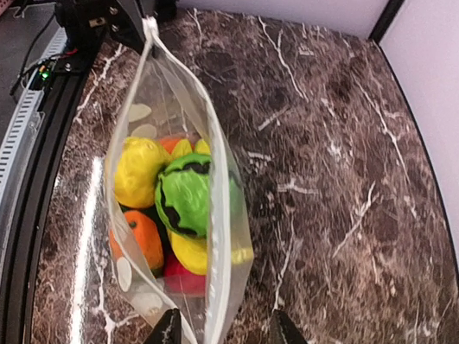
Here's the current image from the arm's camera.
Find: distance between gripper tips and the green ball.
Close to 16.5 cm.
